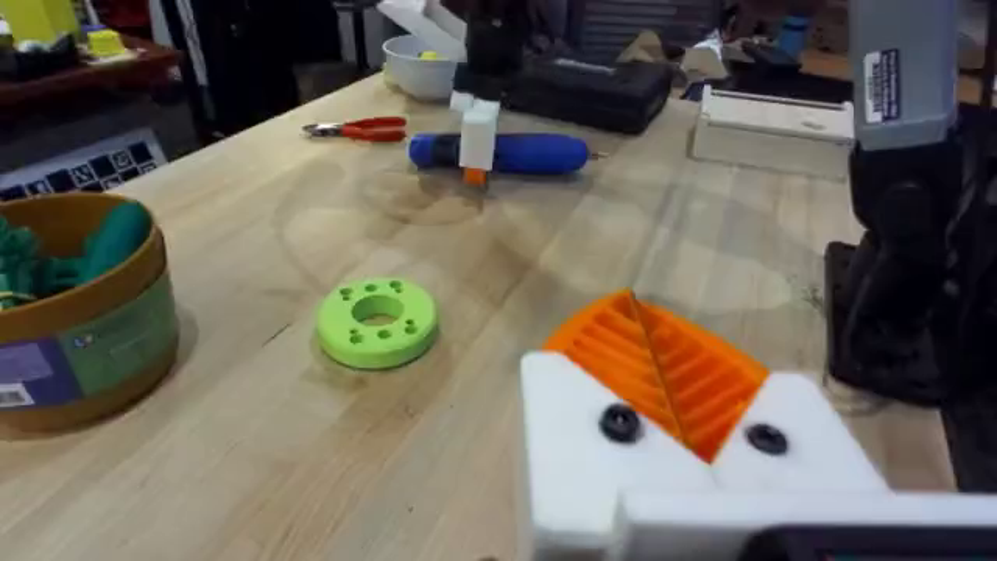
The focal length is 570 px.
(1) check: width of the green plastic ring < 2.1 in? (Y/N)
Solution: N
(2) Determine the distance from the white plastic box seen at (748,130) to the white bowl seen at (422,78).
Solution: roughly 18 in
